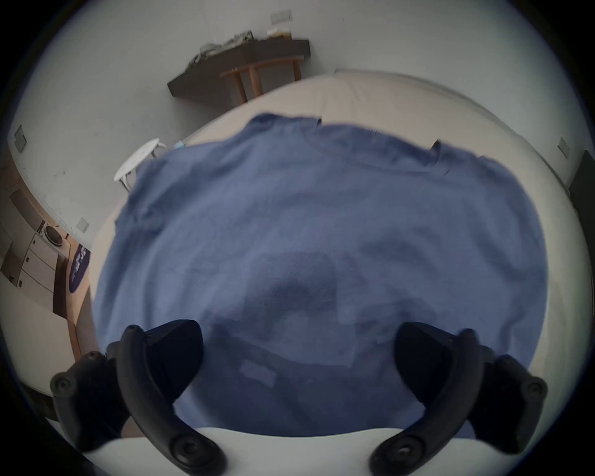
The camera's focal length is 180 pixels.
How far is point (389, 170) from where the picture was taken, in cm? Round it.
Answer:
15 centimeters
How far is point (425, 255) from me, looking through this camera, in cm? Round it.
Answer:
11 centimeters
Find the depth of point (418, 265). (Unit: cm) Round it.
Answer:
11 centimeters
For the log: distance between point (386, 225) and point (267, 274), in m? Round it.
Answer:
0.09 meters
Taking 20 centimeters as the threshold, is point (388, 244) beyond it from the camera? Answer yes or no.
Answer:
no
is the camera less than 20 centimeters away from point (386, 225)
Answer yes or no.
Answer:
yes
